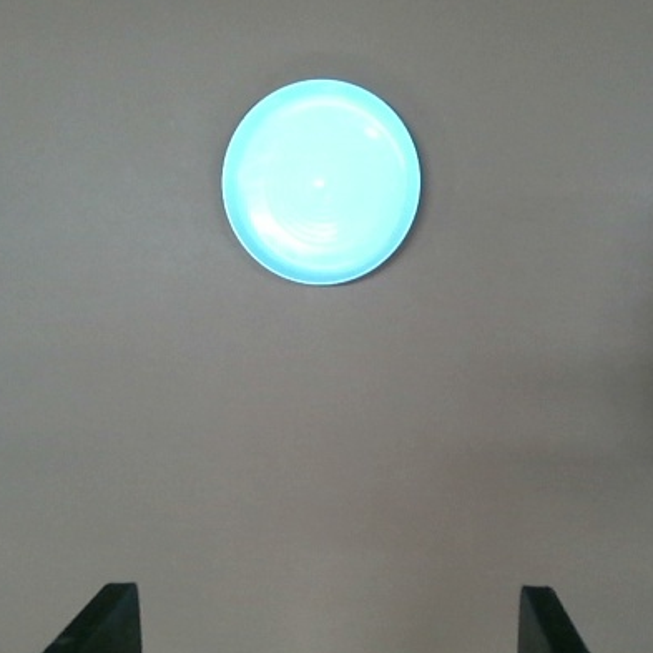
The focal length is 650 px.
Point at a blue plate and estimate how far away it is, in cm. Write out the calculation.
Pixel: (321, 163)
Opposite edges: (321, 80), (321, 284)
Size in pixels = 284 - 80 = 204 px
True size ≈ 18.6 cm
Distance = focal length · true size / size in pixels = 650 · 18.6 / 204 = 59.3 cm
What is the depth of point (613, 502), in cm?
63.6
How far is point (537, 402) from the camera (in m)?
0.627
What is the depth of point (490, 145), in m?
0.596
